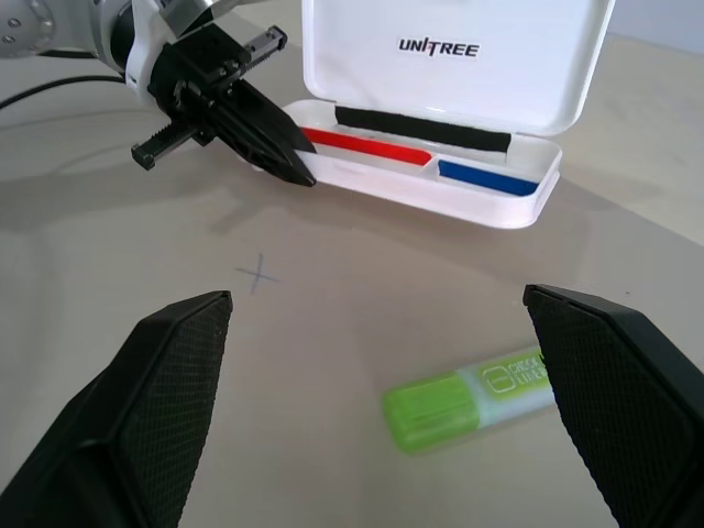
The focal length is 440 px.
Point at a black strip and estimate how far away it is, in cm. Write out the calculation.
Position in the image: (392, 123)
Endpoints: (335, 114), (509, 144)
Span in pixels = sqrt((509 - 335)^2 + (144 - 114)^2) = 177 px
Actual span: about 14.0 cm
Depth = focal length * actual span / span in pixels = 440 * 14.0 / 177 = 34.8 cm
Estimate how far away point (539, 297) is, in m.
0.097
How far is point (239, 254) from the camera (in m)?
0.252
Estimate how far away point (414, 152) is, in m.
0.301
